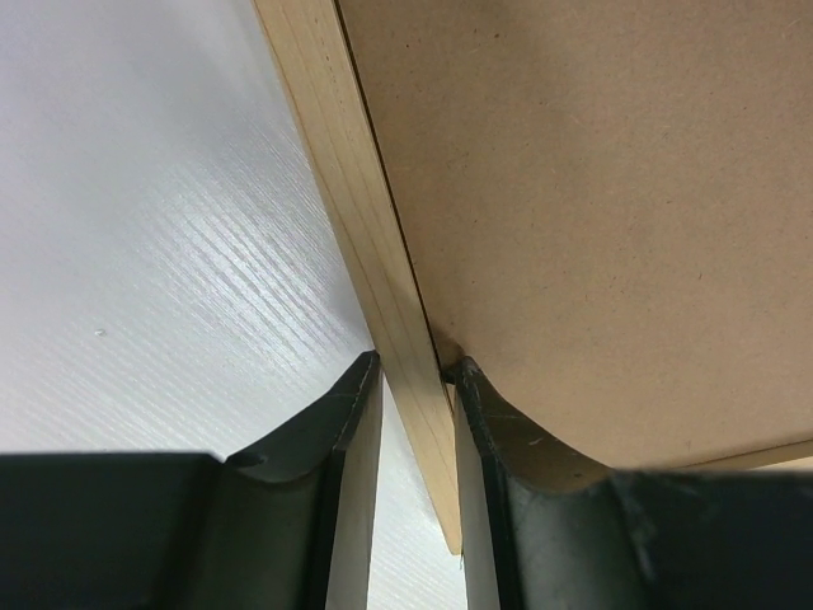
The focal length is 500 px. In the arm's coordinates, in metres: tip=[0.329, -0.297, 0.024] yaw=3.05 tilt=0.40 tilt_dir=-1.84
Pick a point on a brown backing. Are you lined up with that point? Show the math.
Brown backing: pixel (610, 191)
Spot straight below the gripper: (416, 369)
Offset right in the image: about 0.051 m
Offset up in the image: about 0.052 m
Image right, in the arm's axes = (cos(yaw), sin(yaw)) = (cos(3.05), sin(3.05)) = (-0.996, 0.091)
Image up, in the arm's axes = (-sin(yaw), cos(yaw)) = (-0.091, -0.996)
Move = offset right * image right + offset up * image up = 0.051 * (-0.996, 0.091) + 0.052 * (-0.091, -0.996) = (-0.056, -0.047) m
Target = tip + move = (0.329, -0.297) + (-0.056, -0.047) = (0.273, -0.344) m
Distance to move = sqrt((-0.056)^2 + (-0.047)^2) = 0.073 m
Lined up (within 0.02 m)? 0.073 >= 0.02, so no
